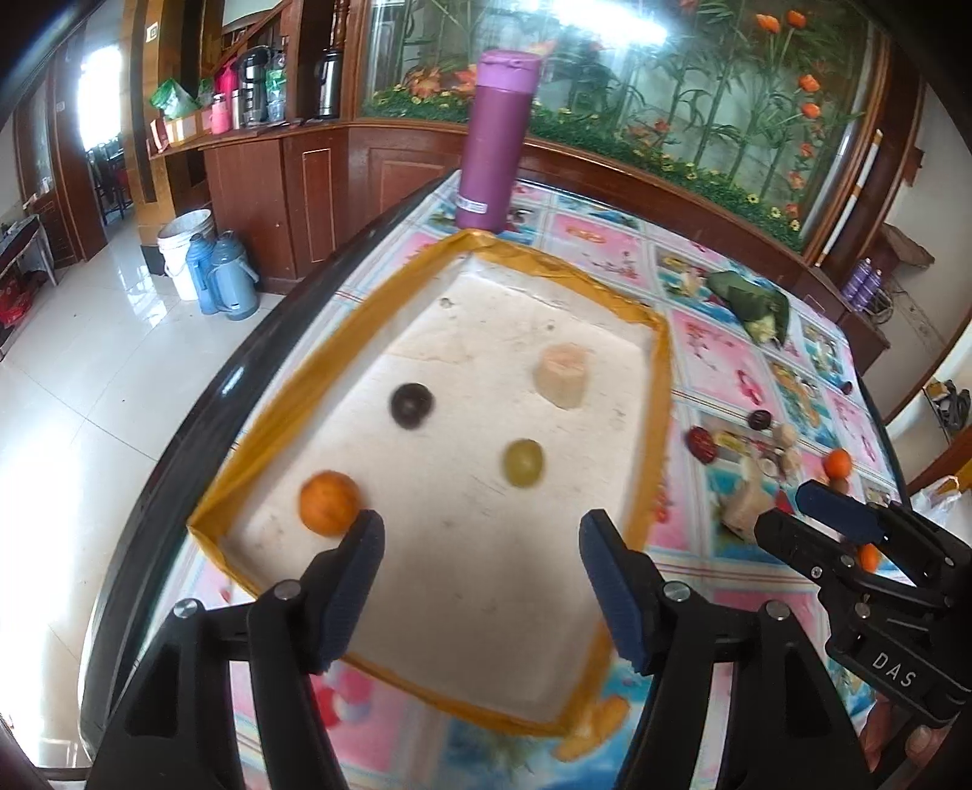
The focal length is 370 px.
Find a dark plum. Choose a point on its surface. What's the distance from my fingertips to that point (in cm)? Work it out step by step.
Where the fingertips would meet: pixel (479, 516), depth ≈ 13.1 cm
Dark plum: pixel (412, 405), depth ≈ 20.6 cm
Forward = object depth − fingertip depth = 20.6 − 13.1 = 7.5 cm
Right of the fingertips ≈ -3.8 cm
Down from the fingertips ≈ -4.2 cm
Straight-line distance = √(forward² + right² + down²) = √(7.5² + (-3.8)² + (-4.2)²) = 9.4 cm
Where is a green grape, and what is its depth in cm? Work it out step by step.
Location: (523, 462)
Edge pixels: (523, 439), (523, 488)
Size in pixels = 488 − 439 = 49 px
Physical size ≈ 2.7 cm
Distance from the camera = focal length × physical size ÷ size in pixels = 370 × 2.7 ÷ 49 = 20.4 cm
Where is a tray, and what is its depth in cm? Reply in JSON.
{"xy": [660, 389], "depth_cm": 23.0}
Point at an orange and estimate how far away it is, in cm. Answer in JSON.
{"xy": [328, 502], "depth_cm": 15.5}
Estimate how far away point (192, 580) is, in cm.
13.9
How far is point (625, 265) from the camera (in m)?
0.405
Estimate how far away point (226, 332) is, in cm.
124.3
